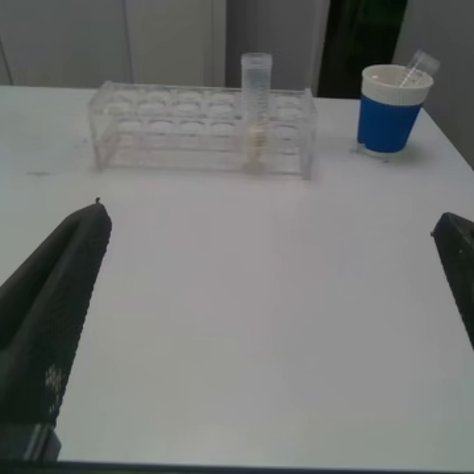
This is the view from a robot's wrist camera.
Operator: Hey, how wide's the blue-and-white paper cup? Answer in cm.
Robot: 6.2
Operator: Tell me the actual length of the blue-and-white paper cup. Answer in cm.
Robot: 10.1
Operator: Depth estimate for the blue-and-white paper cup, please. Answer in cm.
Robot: 47.2
